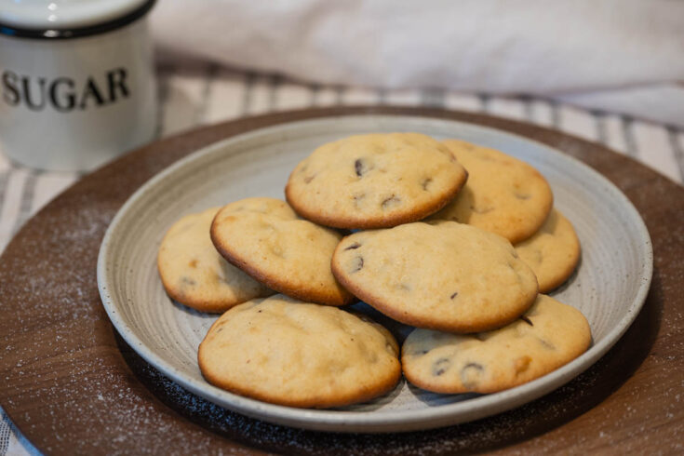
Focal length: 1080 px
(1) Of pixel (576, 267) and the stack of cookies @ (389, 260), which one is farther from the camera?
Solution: pixel (576, 267)
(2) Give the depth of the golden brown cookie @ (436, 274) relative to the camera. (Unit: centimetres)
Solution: 39.0cm
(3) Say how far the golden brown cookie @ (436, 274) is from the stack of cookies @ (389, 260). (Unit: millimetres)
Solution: 18mm
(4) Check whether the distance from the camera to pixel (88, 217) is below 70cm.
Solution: yes
